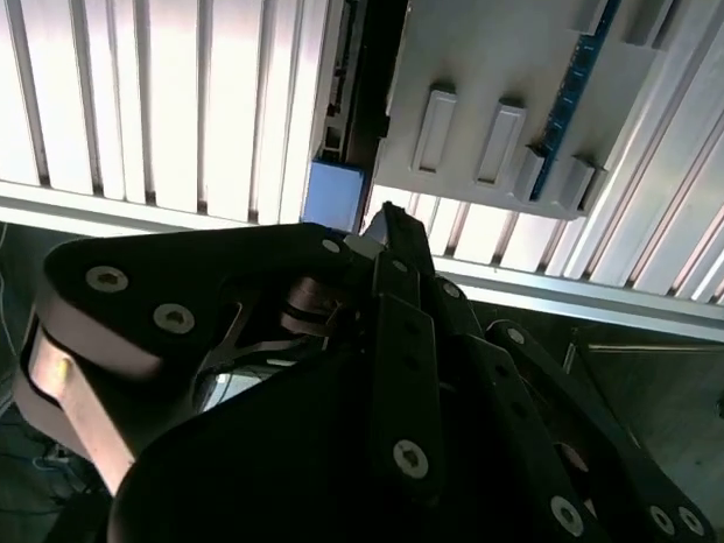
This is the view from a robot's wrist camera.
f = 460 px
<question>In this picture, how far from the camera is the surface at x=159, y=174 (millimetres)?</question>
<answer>around 344 mm</answer>
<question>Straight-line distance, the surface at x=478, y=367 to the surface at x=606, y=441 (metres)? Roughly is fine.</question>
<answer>around 0.03 m</answer>
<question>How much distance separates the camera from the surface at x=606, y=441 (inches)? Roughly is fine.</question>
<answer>around 4 in</answer>
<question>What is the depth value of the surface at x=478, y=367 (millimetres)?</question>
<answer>around 92 mm</answer>
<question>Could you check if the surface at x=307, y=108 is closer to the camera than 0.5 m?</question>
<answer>yes</answer>
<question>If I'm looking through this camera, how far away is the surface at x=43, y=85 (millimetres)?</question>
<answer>around 311 mm</answer>
